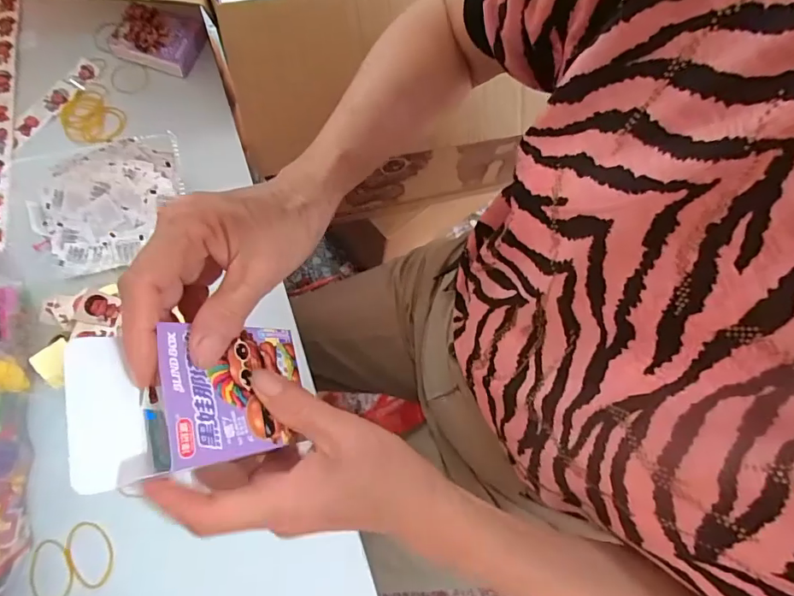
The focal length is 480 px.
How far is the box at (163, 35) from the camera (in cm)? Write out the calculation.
Edges: (117, 23), (203, 50)
Actual size ≈ 10.6 cm
Apparent size = √((203 − 117)² + (50 − 23)²) = 90 px
Depth = focal length × actual size / apparent size = 480 × 10.6 / 90 = 56.5 cm
